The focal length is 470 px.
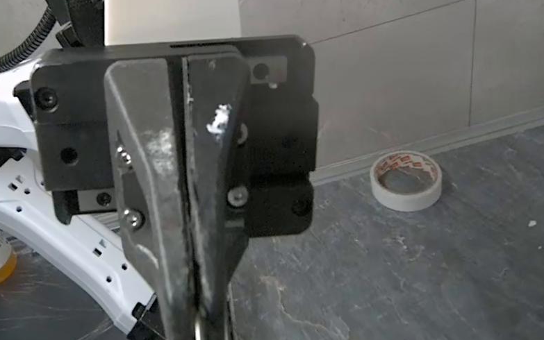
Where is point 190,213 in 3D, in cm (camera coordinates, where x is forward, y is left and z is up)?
(11.2, 2.1, -0.9)

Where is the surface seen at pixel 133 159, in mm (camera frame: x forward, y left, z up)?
(123, 38, 3)

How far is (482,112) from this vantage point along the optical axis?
83.5 centimetres

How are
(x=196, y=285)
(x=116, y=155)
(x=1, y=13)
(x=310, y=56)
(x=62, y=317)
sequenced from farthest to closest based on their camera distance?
(x=62, y=317) > (x=1, y=13) > (x=310, y=56) > (x=116, y=155) > (x=196, y=285)

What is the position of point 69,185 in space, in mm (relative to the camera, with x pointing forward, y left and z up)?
(164, 75, -5)

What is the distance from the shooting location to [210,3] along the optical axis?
155 millimetres

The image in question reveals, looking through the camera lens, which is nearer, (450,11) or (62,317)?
(62,317)

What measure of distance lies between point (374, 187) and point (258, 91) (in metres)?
0.549

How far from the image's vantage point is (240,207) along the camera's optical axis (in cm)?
16.5

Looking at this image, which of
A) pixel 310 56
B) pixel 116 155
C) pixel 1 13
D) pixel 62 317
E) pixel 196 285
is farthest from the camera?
pixel 62 317

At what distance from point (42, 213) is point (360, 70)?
0.504 metres

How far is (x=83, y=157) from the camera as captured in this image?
0.159 m

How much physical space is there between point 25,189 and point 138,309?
0.512ft

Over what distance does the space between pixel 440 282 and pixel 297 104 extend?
48.2 centimetres

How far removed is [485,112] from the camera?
836 mm

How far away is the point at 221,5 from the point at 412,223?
21.74 inches

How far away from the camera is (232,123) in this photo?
12.8 cm

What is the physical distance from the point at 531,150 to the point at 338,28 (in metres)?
0.310

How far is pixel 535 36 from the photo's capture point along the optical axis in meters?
0.768

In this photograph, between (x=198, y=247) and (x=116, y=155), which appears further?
(x=116, y=155)

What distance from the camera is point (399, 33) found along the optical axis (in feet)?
2.352

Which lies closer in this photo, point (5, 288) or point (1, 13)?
point (1, 13)

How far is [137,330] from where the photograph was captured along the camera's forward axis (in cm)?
44.4
